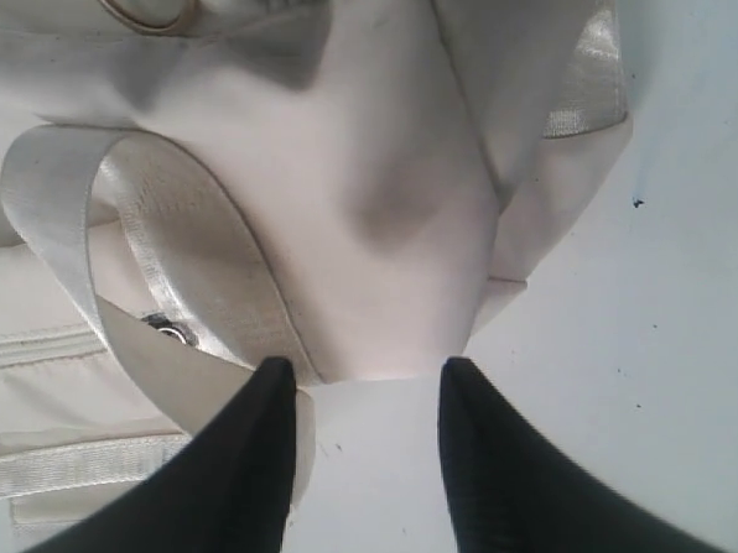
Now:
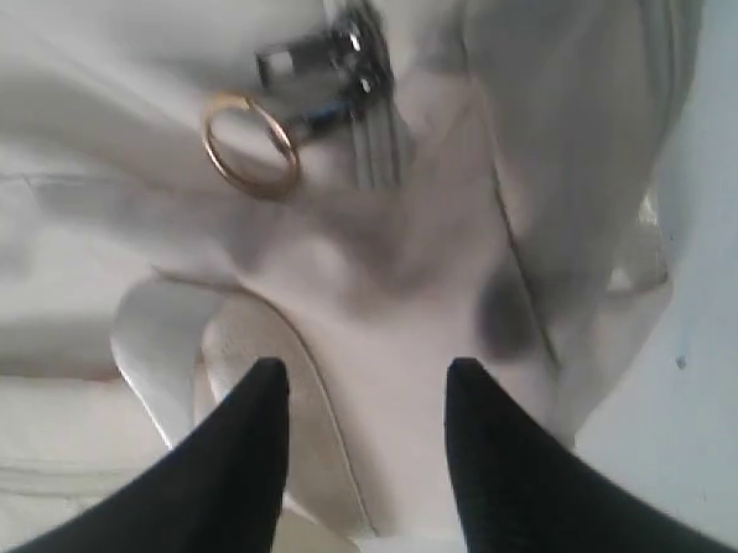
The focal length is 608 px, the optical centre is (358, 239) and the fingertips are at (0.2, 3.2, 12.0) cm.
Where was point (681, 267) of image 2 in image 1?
[643, 106]
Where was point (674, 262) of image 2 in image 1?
[635, 101]
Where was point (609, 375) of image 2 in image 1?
[564, 220]
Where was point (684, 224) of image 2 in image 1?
[648, 62]
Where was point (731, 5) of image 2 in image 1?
out of view
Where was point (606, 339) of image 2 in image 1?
[559, 182]
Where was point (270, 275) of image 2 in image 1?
[170, 113]
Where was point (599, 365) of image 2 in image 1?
[554, 210]
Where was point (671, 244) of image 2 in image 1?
[633, 81]
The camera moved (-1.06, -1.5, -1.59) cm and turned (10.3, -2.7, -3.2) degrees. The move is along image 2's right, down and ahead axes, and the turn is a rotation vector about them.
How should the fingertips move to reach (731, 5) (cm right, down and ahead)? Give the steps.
Match in image 1: out of view, so can't triangulate
Depth ≈ 25.7 cm
Right of the camera ≈ 15.6 cm
Down from the camera ≈ -9.8 cm
Offset = (right, down, depth) − fingertips = (15.6, -9.8, 25.7) − (0.2, 3.2, 12.0) = (15.4, -13.0, 13.7) cm
If I closed now, would that point be between the fingertips? no
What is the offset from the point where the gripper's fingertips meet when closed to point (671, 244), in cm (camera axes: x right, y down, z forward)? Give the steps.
Match in image 1: (633, 81)
Lens distortion: small
Corrected for the turn = (633, 81) rotated by (-10.3, 2.7, 3.2) degrees = (665, 207)
Disparity in y = 207 − 244 = -37 px
Pixels from centre = 207 − 239 = -32 px
Depth = (focal length × move down − pixels from centre × move ahead) ÷ disparity = (608 × (-1.5) − (-32) × (-1.59)) ÷ (-37) = (-912 − 50.88) ÷ (-37) = -962.88 ÷ (-37) = 26.0 cm
Right of the camera = (x − centre x) × depth ÷ focal length = (671 − 358) × 26.0 ÷ 608 = 13.4 cm
Down from the camera = (y − centre y) × depth ÷ focal length = (244 − 239) × 26.0 ÷ 608 = 0.2 cm
Offset = (right, down, depth) − fingertips = (13.4, 0.2, 26.0) − (0.2, 3.2, 12.0) = (13.2, -3.0, 14.0) cm
If I closed now, would that point be between the fingertips? no
